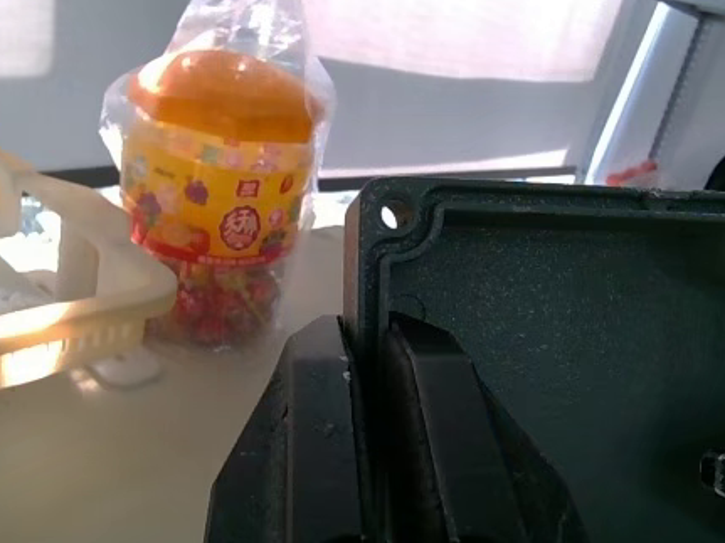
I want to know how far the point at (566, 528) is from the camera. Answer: That's 6.2 cm.
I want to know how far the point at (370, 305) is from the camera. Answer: That's 9.4 cm.
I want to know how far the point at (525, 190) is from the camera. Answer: That's 10.1 cm.
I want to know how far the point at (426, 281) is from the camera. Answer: That's 10.5 cm.
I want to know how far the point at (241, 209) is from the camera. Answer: That's 47.0 cm.
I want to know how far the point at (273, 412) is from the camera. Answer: That's 7.3 cm.
